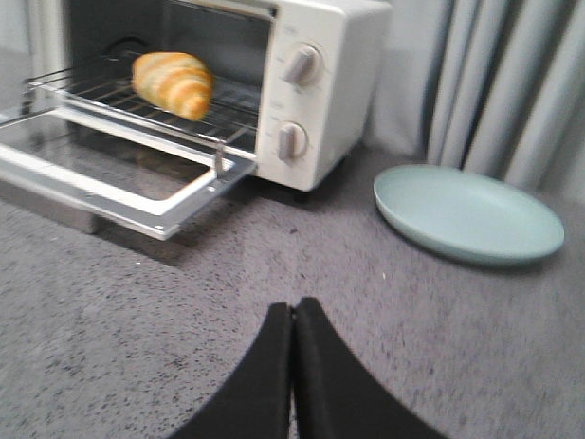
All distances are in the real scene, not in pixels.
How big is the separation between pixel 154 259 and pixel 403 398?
0.721 ft

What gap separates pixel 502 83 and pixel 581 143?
135 millimetres

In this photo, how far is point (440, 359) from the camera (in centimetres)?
33.2

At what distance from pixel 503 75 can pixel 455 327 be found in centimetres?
42.2

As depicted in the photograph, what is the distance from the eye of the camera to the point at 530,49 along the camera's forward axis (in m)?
0.613

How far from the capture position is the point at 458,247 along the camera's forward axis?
432 millimetres

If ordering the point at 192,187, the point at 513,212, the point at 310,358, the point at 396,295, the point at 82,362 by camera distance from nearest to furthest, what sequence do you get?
the point at 310,358
the point at 82,362
the point at 396,295
the point at 192,187
the point at 513,212

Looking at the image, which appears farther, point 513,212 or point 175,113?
point 513,212

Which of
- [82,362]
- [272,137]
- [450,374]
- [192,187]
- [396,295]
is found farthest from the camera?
[272,137]

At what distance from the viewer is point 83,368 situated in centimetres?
28.4

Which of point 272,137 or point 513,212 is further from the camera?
point 513,212

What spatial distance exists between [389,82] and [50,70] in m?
0.450

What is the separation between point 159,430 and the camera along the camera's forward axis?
0.255 m

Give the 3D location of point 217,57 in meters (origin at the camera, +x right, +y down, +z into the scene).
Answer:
(-0.116, -0.250, 0.715)

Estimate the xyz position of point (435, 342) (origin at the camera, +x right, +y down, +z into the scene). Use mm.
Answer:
(106, 91, 346)

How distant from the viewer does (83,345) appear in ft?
0.982

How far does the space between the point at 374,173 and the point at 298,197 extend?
152 millimetres

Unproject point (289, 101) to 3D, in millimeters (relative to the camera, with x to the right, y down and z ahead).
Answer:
(-3, -114, 446)

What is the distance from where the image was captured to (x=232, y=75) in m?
0.718

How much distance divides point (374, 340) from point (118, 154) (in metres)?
0.377

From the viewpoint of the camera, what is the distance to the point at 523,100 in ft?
2.124

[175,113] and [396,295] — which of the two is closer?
[396,295]

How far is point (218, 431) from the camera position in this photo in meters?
0.064
